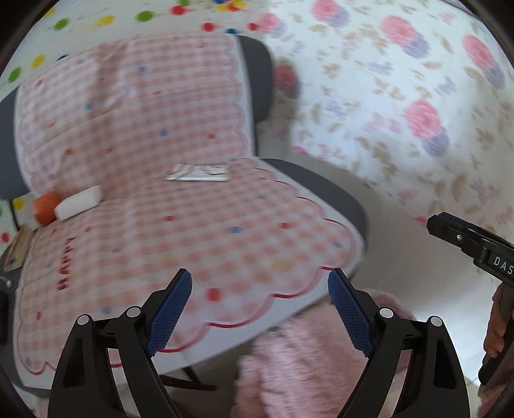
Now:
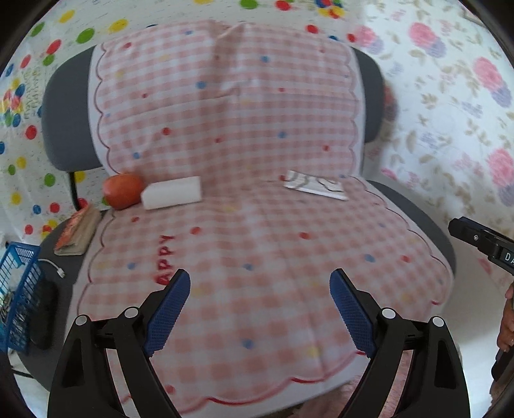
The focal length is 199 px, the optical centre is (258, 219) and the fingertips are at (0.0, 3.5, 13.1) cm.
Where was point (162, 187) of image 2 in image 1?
[70, 199]
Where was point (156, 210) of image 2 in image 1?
[67, 219]
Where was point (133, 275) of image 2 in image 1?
[49, 271]
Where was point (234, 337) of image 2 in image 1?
[98, 307]
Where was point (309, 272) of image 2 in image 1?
[163, 249]
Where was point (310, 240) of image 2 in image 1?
[173, 221]
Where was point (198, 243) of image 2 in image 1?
[87, 238]
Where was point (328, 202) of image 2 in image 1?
[206, 186]
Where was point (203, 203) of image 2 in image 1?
[98, 207]
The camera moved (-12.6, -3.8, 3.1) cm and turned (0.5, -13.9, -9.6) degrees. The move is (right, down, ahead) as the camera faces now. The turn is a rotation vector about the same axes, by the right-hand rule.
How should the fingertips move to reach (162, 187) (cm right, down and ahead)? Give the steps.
Match in image 1: (70, 199)
Lens distortion: too large to triangulate
Estimated depth ~ 30.7 cm
Right of the camera ~ -16.4 cm
Down from the camera ~ -5.5 cm
Offset = (right, down, depth) - fingertips = (-16.4, -5.5, 30.7) - (0.0, 3.5, 13.1) = (-16.4, -9.0, 17.6) cm
Between the fingers? no
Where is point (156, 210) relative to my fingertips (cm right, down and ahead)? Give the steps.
Match in image 1: (67, 219)
Lens distortion: too large to triangulate
Estimated depth ~ 30.6 cm
Right of the camera ~ -17.4 cm
Down from the camera ~ -1.6 cm
Offset = (right, down, depth) - fingertips = (-17.4, -1.6, 30.6) - (0.0, 3.5, 13.1) = (-17.4, -5.1, 17.5) cm
Between the fingers? no
